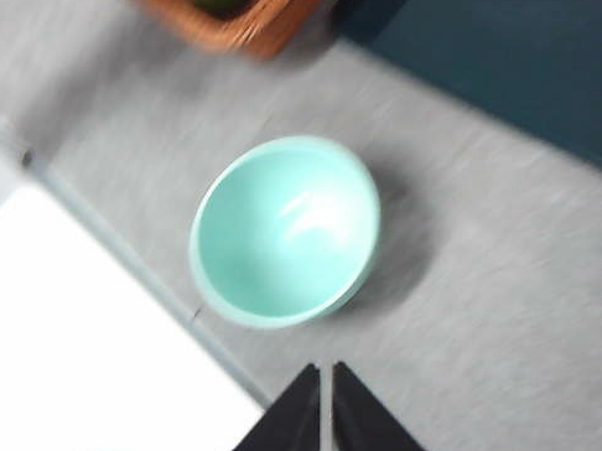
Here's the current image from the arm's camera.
### how far away is the point at <390, 60> from the camera in this shot
[A] 0.579 meters
[B] 1.144 meters
[C] 0.814 meters
[D] 0.412 meters
[D] 0.412 meters

### Ranking the point at <437, 43> and the point at <31, 262> by distance from the camera, which comes out farther?
[A] the point at <437, 43>
[B] the point at <31, 262>
[B] the point at <31, 262>

### How much distance separates the camera from the point at <92, 357>?
[A] 1.667 meters
[B] 0.835 meters
[C] 0.210 meters
[D] 0.419 meters
[D] 0.419 meters

### Is it more than 1 meter from the camera to the point at <115, 30>?
[A] No
[B] Yes
[A] No

